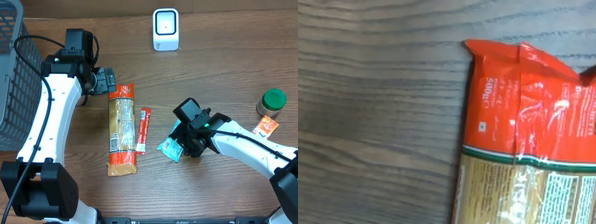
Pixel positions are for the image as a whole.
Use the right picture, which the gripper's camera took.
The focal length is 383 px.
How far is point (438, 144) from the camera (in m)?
0.247
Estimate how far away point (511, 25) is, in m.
0.237
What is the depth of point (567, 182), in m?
0.211
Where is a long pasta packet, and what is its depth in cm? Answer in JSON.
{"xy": [531, 215], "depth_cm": 21.4}
